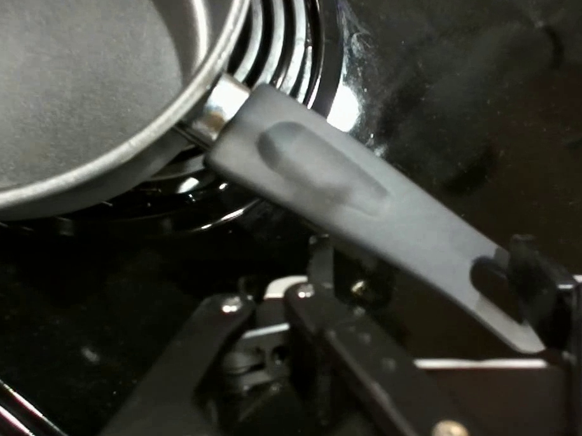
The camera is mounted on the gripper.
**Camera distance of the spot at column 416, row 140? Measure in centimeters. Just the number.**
27.4

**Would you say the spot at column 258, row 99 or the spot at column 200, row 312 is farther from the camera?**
spot at column 258, row 99

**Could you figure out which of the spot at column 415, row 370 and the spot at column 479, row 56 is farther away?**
spot at column 479, row 56

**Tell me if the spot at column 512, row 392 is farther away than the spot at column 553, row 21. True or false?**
false

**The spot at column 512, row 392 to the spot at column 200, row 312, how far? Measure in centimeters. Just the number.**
7.1

